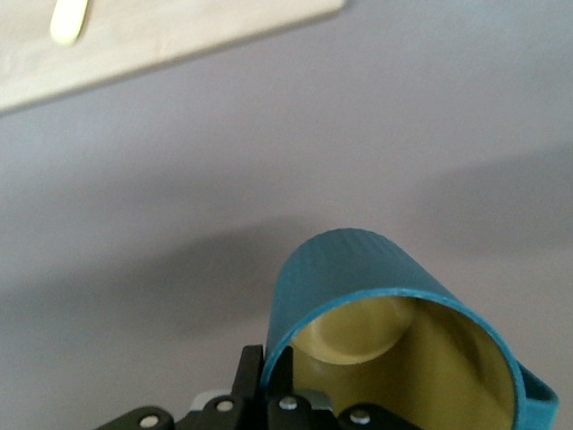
> Give me the depth of the point at (484, 295).
389 mm.
> What distance is the point at (171, 5) from the camera at?
321 mm.
> Range to the point at (22, 96)?
353 mm.
> Depth of the point at (404, 97) from the viewer?
344 mm.
> From this vantage point, how far off is the point at (16, 300)?
423 mm.
> The point at (212, 369) and the point at (438, 118): which is further from the camera?
The point at (212, 369).
> Now find how far the point at (484, 295) is from the point at (22, 96).
433 mm.
